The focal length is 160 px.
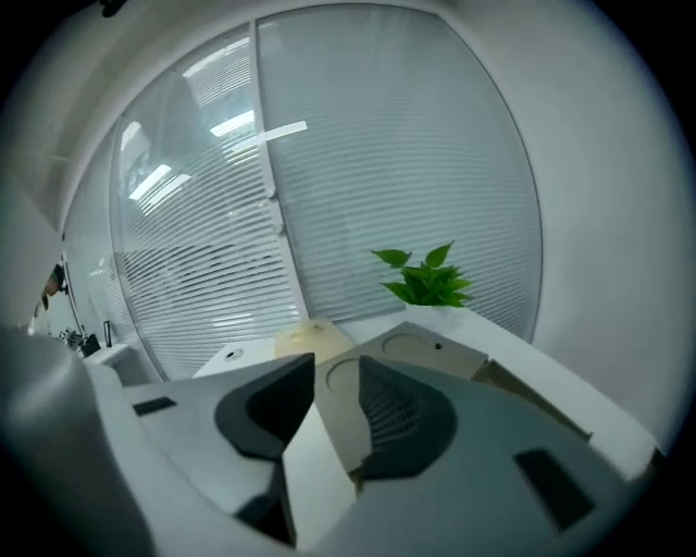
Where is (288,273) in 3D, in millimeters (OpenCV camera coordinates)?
(-168, -13, 472)

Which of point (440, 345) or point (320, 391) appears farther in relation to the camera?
point (440, 345)

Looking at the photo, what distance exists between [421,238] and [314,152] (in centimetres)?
42.0

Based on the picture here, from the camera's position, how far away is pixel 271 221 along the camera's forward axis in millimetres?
451

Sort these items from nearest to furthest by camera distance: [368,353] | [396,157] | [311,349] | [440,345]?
[440,345], [368,353], [311,349], [396,157]

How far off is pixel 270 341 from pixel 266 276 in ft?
0.687

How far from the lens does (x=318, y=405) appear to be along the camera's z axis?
0.188m

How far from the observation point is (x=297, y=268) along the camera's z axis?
488 millimetres

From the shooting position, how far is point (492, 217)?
18.14 inches

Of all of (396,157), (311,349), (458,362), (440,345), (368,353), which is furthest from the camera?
(396,157)

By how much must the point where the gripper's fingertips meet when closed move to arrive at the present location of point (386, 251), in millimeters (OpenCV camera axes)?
(83, -101, 189)

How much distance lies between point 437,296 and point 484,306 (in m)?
0.439

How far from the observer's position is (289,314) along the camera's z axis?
0.511 meters

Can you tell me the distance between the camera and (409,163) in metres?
0.429

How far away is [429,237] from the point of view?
0.478 meters

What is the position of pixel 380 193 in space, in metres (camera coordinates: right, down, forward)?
(0.103, -0.252, 0.449)

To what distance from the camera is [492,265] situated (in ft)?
1.632

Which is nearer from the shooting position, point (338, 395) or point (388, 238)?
point (338, 395)

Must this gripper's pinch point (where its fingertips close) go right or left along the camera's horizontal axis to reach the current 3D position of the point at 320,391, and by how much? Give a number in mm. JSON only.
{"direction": "left", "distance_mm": 30}

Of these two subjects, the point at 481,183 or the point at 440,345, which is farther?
the point at 481,183

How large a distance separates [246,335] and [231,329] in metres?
0.066

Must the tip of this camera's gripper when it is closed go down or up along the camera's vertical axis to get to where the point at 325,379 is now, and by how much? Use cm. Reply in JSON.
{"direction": "down", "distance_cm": 10.7}

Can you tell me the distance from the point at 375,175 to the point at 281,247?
351 millimetres

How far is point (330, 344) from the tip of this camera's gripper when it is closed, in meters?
0.243

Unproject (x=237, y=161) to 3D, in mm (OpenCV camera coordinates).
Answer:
(-347, -376, 407)

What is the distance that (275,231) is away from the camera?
1.435 ft

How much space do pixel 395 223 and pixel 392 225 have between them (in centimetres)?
1.2
